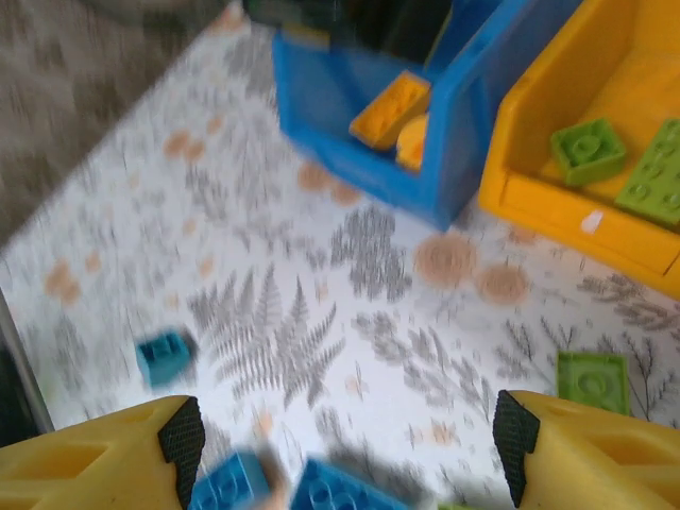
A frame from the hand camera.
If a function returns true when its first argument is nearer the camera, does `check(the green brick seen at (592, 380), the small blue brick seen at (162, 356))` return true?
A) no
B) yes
B

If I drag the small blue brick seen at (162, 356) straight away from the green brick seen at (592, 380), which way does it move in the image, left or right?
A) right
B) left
B

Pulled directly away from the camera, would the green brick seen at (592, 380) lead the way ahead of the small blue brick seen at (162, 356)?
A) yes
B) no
B

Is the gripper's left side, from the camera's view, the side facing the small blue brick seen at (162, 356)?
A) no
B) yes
B

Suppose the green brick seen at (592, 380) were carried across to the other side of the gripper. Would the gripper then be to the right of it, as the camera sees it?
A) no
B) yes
B

